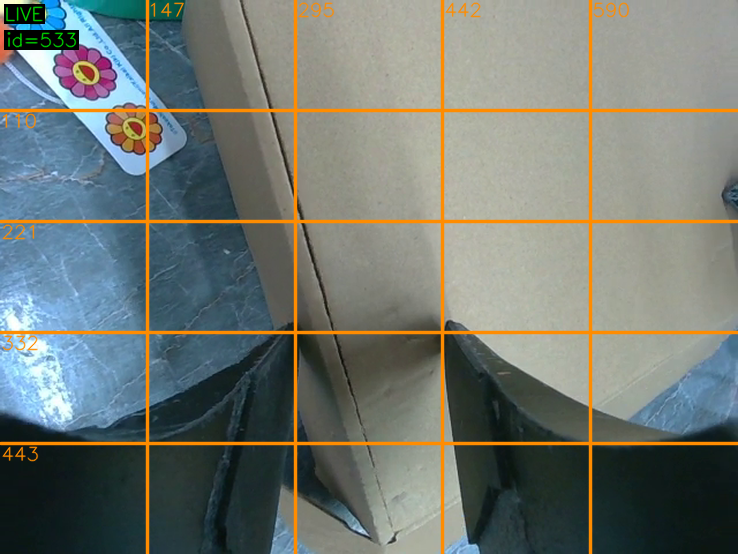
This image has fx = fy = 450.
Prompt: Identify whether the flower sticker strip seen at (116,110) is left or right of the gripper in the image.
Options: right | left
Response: left

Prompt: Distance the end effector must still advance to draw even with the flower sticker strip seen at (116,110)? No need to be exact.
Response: 6 centimetres.

